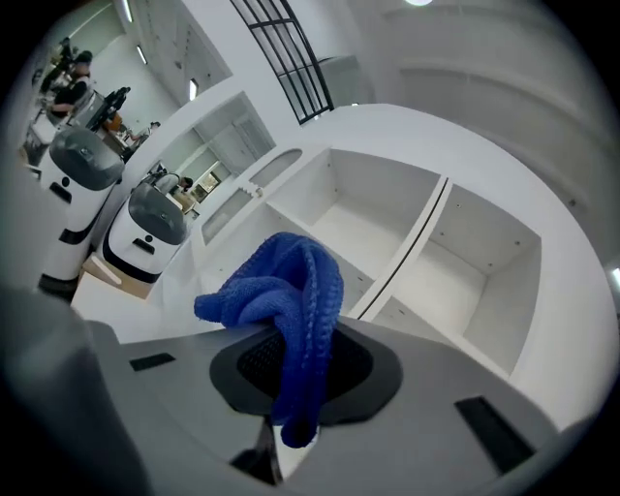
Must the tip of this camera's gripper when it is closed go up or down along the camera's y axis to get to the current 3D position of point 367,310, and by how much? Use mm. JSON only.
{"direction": "down", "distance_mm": 48}

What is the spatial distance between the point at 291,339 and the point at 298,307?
0.018 metres

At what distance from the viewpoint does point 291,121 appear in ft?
5.039

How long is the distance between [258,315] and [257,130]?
225.7 cm

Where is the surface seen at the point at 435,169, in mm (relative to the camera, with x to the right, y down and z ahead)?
(322, -193, 285)

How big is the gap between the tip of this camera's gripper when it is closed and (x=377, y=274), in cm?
16.8

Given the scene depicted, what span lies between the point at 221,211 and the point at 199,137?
242.19 inches

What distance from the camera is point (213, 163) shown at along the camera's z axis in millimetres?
4821

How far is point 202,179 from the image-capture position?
4806 mm

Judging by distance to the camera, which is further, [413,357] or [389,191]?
[389,191]

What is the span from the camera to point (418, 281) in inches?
15.35

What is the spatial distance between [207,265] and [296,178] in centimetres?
41.4

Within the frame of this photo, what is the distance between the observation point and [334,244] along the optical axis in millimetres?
285

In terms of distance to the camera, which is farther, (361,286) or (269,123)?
(269,123)

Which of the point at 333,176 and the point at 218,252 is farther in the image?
the point at 333,176

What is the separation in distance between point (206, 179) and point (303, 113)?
5.172m

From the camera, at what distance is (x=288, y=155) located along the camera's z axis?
573 mm

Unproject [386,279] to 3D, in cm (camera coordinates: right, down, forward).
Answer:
(12.1, 5.7, 21.5)

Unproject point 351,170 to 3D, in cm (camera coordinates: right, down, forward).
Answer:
(15.5, -27.9, 51.0)

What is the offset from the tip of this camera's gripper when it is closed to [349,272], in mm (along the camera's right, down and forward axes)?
(92, 10, 204)

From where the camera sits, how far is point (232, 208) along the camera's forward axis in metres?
0.514

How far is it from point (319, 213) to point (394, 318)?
0.483 metres

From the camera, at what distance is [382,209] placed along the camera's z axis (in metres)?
0.549

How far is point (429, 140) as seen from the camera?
0.567 meters

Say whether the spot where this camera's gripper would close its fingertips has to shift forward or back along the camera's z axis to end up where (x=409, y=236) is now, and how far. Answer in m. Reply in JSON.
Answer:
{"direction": "forward", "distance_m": 0.128}

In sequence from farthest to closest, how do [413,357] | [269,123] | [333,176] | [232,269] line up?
[269,123], [333,176], [232,269], [413,357]

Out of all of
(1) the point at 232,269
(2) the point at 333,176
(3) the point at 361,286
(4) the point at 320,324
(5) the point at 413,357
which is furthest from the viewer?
(2) the point at 333,176
